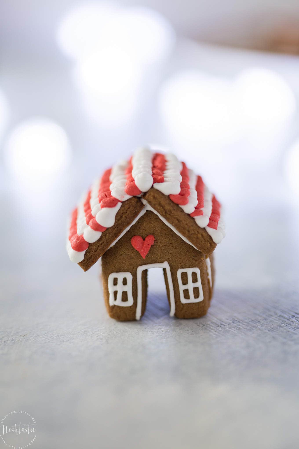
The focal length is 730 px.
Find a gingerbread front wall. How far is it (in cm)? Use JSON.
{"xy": [155, 256], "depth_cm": 29.0}
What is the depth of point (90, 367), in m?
0.270
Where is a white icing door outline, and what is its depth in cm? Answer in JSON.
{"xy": [140, 287], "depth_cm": 29.3}
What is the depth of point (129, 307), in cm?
29.5
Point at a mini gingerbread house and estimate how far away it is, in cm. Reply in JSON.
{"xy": [148, 234], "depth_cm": 28.8}
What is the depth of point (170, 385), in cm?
25.8
